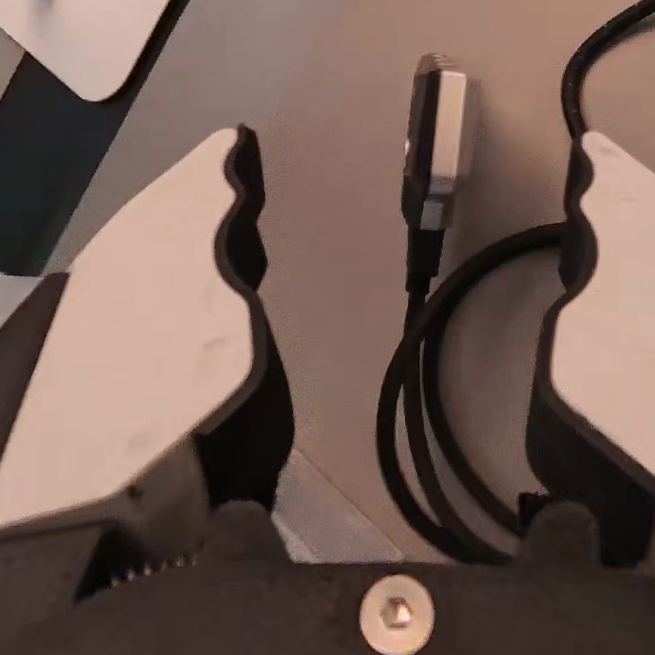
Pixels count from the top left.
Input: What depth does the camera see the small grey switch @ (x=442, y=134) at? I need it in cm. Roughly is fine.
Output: 18 cm
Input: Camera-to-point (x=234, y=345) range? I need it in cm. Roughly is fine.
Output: 8 cm
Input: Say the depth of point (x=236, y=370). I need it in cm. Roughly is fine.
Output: 8 cm
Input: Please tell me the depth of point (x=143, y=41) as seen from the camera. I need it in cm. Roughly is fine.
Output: 37 cm
